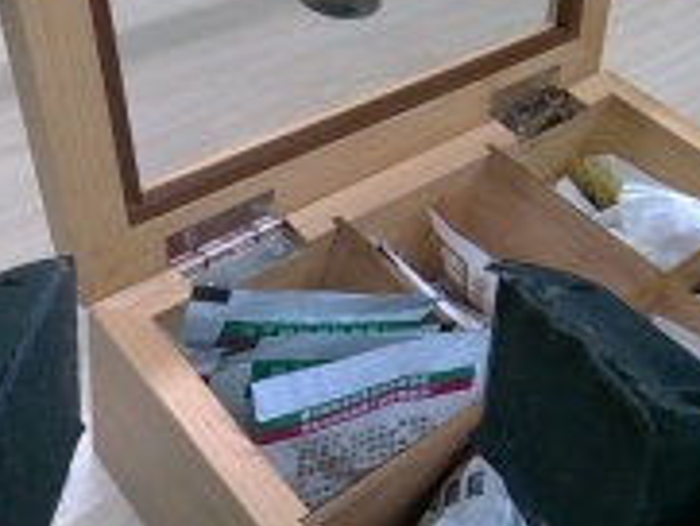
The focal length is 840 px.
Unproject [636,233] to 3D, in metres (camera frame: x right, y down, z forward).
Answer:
(0.092, -0.009, 0.294)

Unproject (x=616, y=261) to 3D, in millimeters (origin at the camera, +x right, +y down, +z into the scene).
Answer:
(80, 0, 273)

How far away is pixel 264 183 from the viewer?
243mm

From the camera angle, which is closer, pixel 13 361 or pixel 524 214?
pixel 13 361

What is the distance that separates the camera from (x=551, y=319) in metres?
0.096

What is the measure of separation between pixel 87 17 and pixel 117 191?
0.045 metres

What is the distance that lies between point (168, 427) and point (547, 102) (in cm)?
19.0

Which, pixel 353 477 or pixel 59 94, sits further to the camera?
pixel 353 477

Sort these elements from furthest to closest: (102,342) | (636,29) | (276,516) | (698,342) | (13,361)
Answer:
(636,29)
(698,342)
(102,342)
(276,516)
(13,361)

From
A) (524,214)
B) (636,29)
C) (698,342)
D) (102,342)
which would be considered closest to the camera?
(102,342)

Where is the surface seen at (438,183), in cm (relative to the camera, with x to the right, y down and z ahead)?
(2.7, -2.5, 27.9)

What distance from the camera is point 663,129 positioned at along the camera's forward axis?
32.3 cm

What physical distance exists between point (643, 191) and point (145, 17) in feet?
0.578

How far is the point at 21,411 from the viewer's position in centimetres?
7.4

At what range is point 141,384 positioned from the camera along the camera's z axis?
0.673 ft

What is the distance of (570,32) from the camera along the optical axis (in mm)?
324

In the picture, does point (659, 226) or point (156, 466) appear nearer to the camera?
point (156, 466)

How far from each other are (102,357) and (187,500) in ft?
0.146

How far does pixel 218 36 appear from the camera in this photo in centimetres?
22.4

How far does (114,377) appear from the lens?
8.60 inches

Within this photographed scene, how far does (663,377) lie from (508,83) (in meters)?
0.235

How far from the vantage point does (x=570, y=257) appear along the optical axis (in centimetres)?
28.2

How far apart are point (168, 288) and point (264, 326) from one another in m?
0.030
